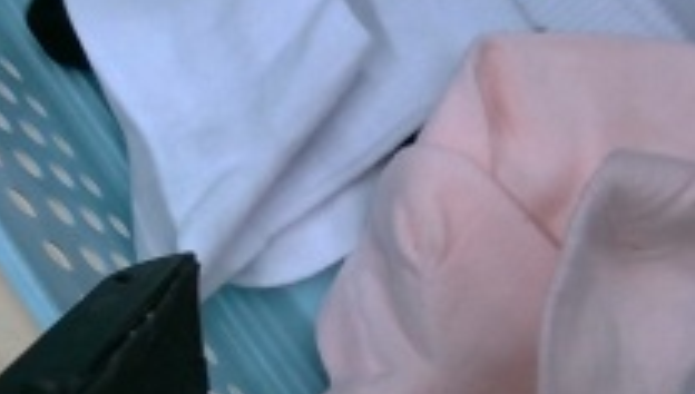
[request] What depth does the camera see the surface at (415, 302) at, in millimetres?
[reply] It's roughly 180 millimetres from the lens.
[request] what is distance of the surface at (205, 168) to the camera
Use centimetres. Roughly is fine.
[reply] Estimated at 21 centimetres.
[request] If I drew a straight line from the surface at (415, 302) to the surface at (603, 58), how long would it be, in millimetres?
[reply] Roughly 79 millimetres.
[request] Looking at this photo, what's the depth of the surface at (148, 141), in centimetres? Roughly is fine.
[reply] I'd say 22 centimetres.
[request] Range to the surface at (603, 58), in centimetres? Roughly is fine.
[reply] Looks like 19 centimetres.
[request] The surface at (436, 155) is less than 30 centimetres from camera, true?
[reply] yes
